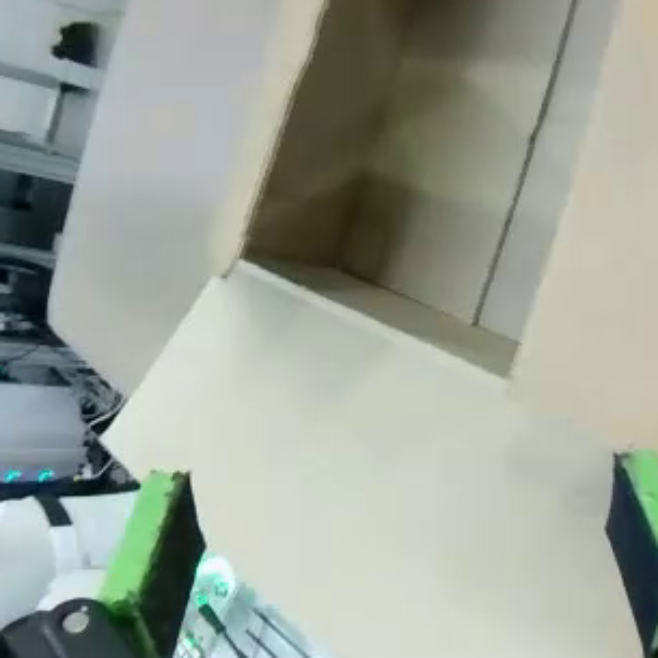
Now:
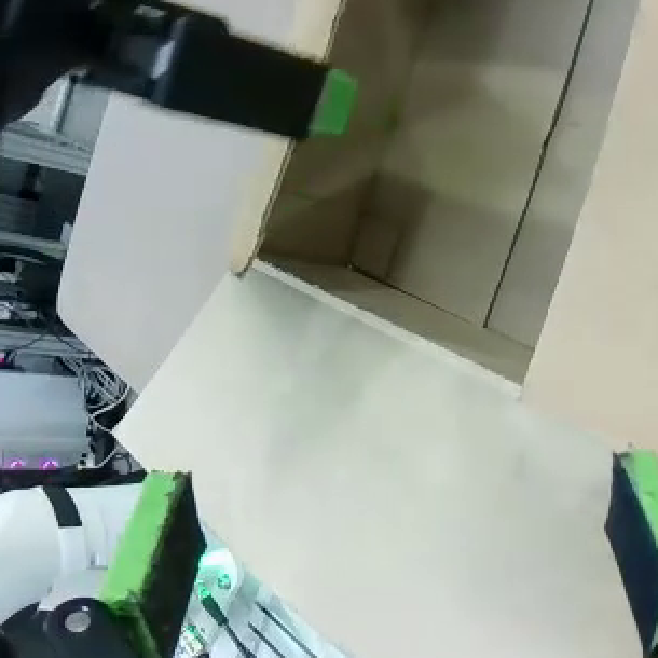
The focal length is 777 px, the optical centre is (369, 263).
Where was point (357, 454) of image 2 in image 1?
[347, 454]
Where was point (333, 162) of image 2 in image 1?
[318, 164]
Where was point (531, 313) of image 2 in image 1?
[521, 310]
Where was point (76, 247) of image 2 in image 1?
[64, 254]
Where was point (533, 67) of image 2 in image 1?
[519, 63]
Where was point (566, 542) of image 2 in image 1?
[560, 539]
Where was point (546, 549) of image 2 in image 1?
[540, 546]
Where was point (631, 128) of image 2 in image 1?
[615, 117]
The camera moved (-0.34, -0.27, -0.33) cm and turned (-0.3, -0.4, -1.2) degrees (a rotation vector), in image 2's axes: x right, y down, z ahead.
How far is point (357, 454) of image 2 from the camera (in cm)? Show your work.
In image 1: (347, 454)
Lens distortion: small
Without the rotation = (347, 454) rotated by (0.3, 0.4, 1.2) degrees = (349, 449)
Shift in x = 349 - 357 = -8 px, too small to triangulate
Depth: about 33.6 cm
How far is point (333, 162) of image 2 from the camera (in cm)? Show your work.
In image 1: (318, 164)
Lens distortion: small
Without the rotation = (318, 164) rotated by (0.3, 0.4, 1.2) degrees = (326, 159)
Shift in x = 326 - 333 = -7 px, too small to triangulate
Depth: about 48.0 cm
